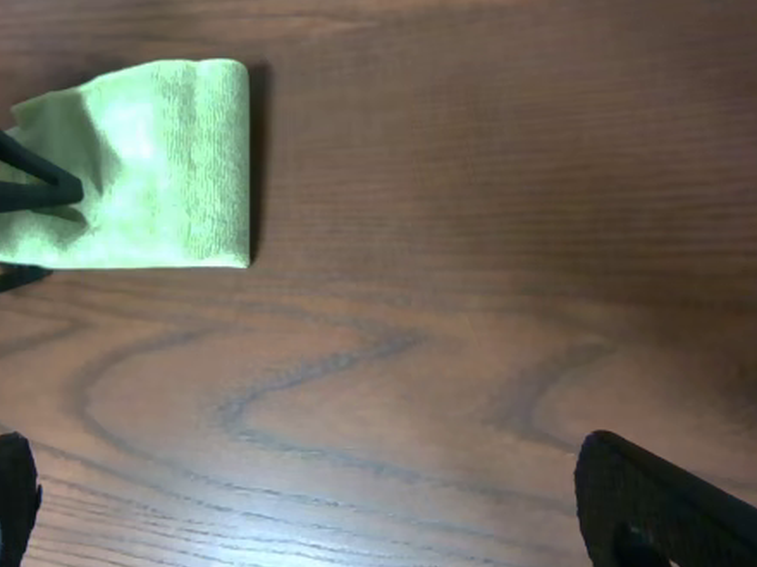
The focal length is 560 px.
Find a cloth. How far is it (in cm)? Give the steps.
Position in the image: (147, 131)
Endpoints: (116, 73), (116, 267)
Apparent size = 267 - 73 = 194 px
Physical size ~ 10.7 cm
Depth = focal length * physical size / apparent size = 560 * 10.7 / 194 = 30.9 cm
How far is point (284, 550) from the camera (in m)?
0.259
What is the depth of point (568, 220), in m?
0.255
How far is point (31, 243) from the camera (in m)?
0.308
